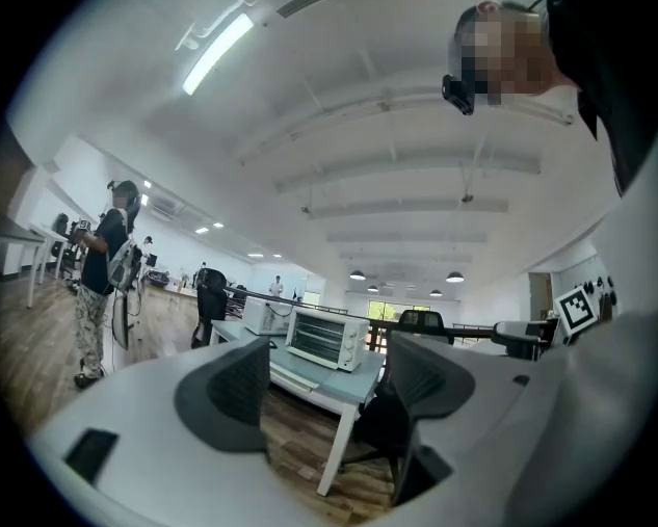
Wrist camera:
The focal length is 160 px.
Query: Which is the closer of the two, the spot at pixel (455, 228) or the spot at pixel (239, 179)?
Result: spot at pixel (239, 179)
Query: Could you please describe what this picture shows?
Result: This is a fisheye view of a bright indoor workspace with a wood-look floor, a table holding appliances, office chairs and several people, with dark gripper fingers in the foreground.
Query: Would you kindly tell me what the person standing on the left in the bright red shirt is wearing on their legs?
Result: The person's shirt is actually dark rather than bright red, and they are wearing light patterned trousers.
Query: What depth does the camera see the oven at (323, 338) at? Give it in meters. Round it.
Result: 0.8
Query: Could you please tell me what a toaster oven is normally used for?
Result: It is normally used for toasting, baking or reheating food.
